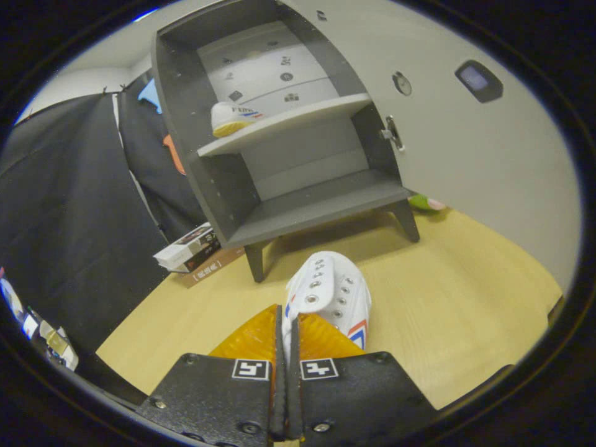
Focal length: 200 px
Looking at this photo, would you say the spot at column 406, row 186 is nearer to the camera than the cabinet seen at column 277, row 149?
Yes.
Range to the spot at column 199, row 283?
0.497 meters.
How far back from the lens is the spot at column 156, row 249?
0.832 meters.
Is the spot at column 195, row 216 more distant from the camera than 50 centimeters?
Yes.
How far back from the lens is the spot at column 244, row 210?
0.456 meters.
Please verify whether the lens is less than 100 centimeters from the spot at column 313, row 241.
Yes.
